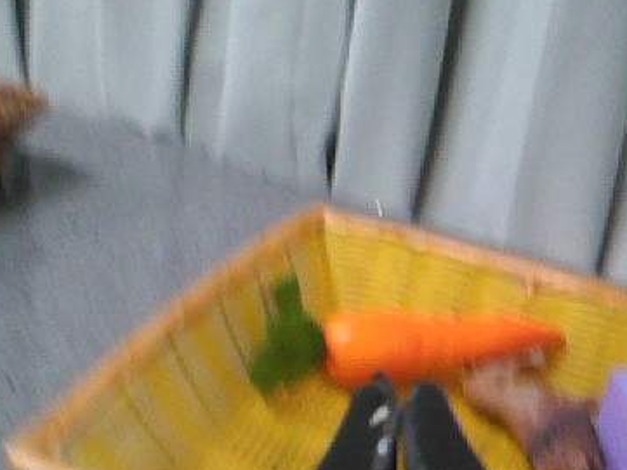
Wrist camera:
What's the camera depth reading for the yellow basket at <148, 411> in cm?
The yellow basket at <148, 411> sits about 38.9 centimeters away.
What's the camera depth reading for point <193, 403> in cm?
Point <193, 403> sits about 41.6 centimeters away.
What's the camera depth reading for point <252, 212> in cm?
Point <252, 212> sits about 69.1 centimeters away.
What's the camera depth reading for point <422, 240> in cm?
Point <422, 240> sits about 52.7 centimeters away.
